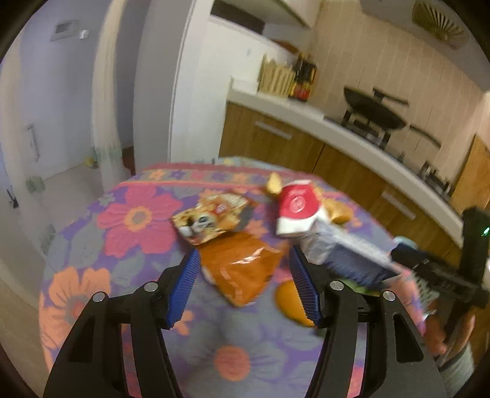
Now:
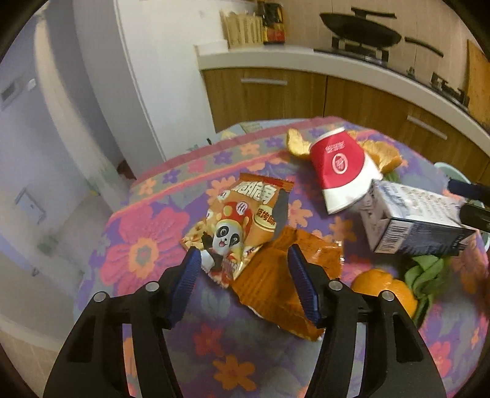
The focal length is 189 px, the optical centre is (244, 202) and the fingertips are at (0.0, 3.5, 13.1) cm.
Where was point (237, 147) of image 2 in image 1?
[232, 173]
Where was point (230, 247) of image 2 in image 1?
[205, 228]
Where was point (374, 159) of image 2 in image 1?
[329, 211]
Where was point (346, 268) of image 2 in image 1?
[280, 272]
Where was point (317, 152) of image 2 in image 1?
[283, 193]
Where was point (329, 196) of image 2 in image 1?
[281, 222]
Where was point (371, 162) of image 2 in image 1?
[324, 211]
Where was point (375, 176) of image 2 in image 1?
[324, 222]
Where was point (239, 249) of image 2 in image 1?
[210, 229]
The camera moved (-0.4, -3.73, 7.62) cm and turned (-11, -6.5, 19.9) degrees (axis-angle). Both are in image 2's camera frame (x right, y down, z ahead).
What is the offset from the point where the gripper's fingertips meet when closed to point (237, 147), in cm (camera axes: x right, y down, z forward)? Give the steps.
In image 1: (232, 173)
Lens distortion: small
Corrected for the turn = (232, 173) rotated by (11, 6.5, -19.9) degrees = (237, 138)
Shift in y = 138 - 147 = -9 px, too small to triangulate
Depth by eye ~ 26.6 cm
Right of the camera ~ -1.1 cm
Down from the camera ~ -8.1 cm
Offset = (right, down, depth) - fingertips = (-1.1, -8.1, 26.6) - (0.0, 3.5, 13.1) = (-1.1, -11.6, 13.5) cm
Between the fingers? no
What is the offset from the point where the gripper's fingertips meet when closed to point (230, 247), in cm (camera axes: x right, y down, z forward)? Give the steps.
In image 1: (205, 228)
Lens distortion: small
Corrected for the turn = (205, 228) rotated by (11, 6.5, -19.9) degrees = (232, 200)
Shift in y = 200 - 247 = -47 px
Pixels from centre = 200 - 202 = -2 px
Depth = (focal length * move down - pixels from centre * move ahead) / shift = (189 * (-3.73) - (-2) * 7.62) / (-47) = (-704.97 - (-15.24)) / (-47) = -689.73 / (-47) = 14.7 cm
Right of the camera = (x - centre x) * depth / focal length = (230 - 244) * 14.7 / 189 = -1.1 cm
Down from the camera = (y - centre y) * depth / focal length = (247 - 202) * 14.7 / 189 = 3.5 cm
Offset = (right, down, depth) - fingertips = (-1.1, 3.5, 14.7) - (0.0, 3.5, 13.1) = (-1.1, 0.0, 1.6) cm
Between the fingers? no
